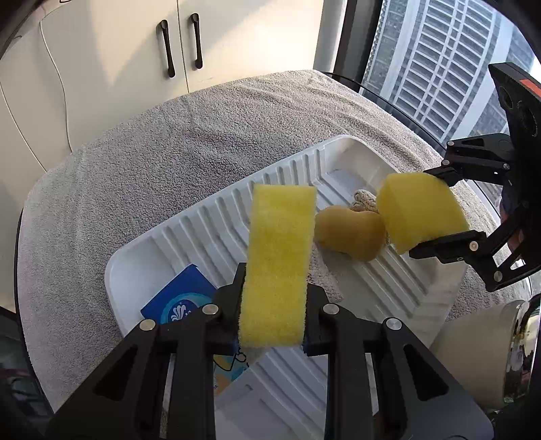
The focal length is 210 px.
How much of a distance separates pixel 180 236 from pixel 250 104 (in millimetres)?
233

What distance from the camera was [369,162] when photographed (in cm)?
20.0

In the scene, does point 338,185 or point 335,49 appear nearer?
point 338,185

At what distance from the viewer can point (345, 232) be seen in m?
0.143

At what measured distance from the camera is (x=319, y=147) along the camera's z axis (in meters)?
0.190

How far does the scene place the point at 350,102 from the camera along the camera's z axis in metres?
0.313

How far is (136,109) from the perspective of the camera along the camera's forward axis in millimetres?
324

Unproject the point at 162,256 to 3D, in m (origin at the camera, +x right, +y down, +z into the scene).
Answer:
(-0.081, 0.030, 0.144)

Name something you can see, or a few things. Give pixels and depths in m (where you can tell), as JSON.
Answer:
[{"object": "tan gourd-shaped sponge", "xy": [348, 234], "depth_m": 0.142}, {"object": "grey towel", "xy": [152, 162], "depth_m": 0.211}, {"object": "window", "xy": [440, 51]}, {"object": "white ridged tray", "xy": [210, 217], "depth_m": 0.155}, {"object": "flat yellow sponge", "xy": [279, 264], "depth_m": 0.076}, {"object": "shiny lid", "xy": [519, 353]}]

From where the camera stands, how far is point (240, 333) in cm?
7.0

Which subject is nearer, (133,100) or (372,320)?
(372,320)

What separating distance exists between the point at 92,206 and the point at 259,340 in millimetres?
231

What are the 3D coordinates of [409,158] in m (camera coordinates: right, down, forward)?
(0.203, -0.083, 0.242)

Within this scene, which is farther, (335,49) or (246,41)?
(335,49)

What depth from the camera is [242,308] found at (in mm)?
72

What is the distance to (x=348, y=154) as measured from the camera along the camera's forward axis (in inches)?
8.29

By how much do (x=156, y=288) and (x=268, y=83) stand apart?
37.1 centimetres
